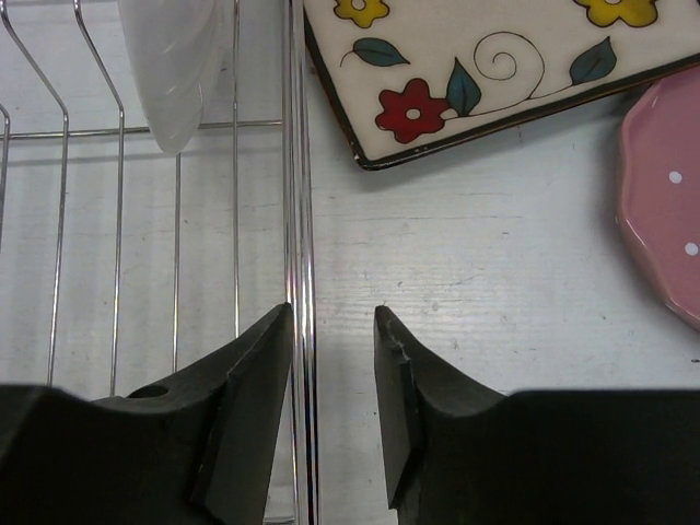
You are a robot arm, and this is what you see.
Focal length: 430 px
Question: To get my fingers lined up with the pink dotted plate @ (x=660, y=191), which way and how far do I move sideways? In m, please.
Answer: Relative to the jaws, the side-to-side position of the pink dotted plate @ (x=660, y=191) is 0.176 m to the right.

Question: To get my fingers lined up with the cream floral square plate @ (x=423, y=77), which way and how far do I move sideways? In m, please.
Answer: Relative to the jaws, the side-to-side position of the cream floral square plate @ (x=423, y=77) is 0.046 m to the right.

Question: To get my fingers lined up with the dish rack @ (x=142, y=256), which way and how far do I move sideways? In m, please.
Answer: Relative to the jaws, the side-to-side position of the dish rack @ (x=142, y=256) is 0.111 m to the left.

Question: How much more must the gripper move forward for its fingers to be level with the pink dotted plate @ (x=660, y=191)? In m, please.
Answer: Measured along the approach axis, the fingertips are short of the pink dotted plate @ (x=660, y=191) by 0.100 m.

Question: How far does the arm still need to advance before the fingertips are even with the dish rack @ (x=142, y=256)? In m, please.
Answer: The approach depth from the fingertips to the dish rack @ (x=142, y=256) is about 0.074 m.

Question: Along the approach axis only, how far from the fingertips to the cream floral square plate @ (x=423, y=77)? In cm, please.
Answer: The along-axis distance from the fingertips to the cream floral square plate @ (x=423, y=77) works out to 15.1 cm.

